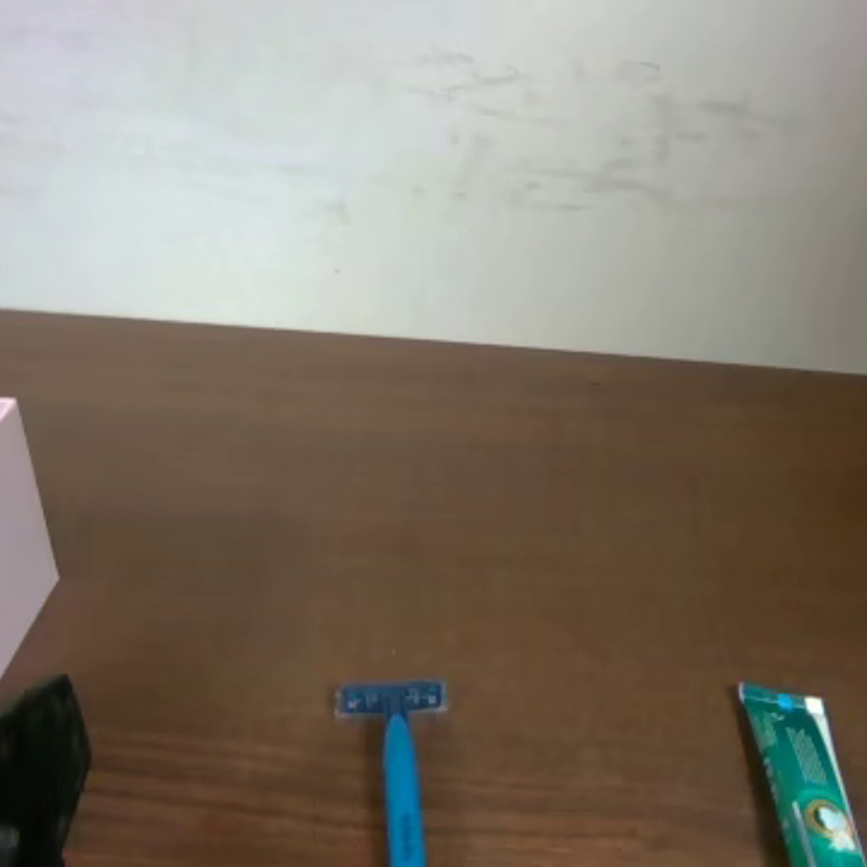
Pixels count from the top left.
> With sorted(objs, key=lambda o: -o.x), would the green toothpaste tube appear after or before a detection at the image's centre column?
before
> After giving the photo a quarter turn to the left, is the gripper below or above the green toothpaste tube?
below
